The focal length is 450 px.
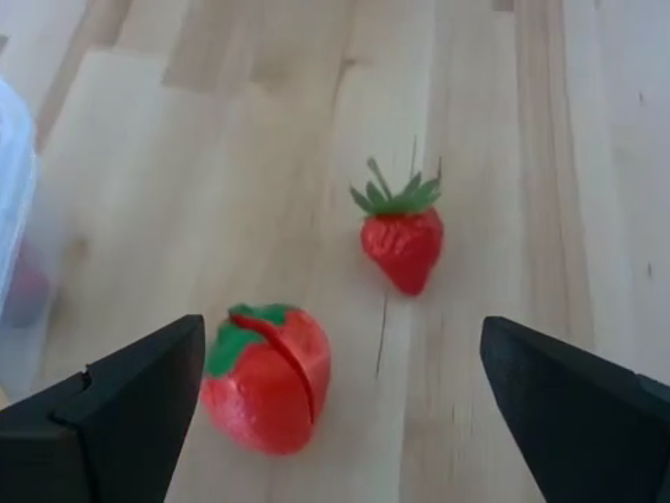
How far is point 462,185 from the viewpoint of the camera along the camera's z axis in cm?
20.7

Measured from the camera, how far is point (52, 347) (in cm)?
16.7

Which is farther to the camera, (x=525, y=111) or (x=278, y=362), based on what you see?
(x=525, y=111)

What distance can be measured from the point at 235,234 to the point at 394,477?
0.11 meters

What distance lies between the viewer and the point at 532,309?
0.19 m

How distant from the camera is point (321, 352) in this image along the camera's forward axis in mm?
139

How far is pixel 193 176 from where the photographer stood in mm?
199

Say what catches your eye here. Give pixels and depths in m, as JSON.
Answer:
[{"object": "strawberry", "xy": [402, 241], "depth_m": 0.166}]

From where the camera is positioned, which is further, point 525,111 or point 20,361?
point 525,111

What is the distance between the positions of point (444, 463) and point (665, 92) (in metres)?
0.21

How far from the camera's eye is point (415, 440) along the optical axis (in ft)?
0.54

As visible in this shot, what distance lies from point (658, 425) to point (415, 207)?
0.374ft

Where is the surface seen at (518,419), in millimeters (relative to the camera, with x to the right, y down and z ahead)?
(37, 34, 94)

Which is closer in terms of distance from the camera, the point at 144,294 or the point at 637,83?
the point at 144,294

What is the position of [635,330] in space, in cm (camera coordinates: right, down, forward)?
(12.0, 3.2, 18.7)

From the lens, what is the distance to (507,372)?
0.10 meters

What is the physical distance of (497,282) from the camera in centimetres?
19.1

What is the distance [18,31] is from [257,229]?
0.17 meters
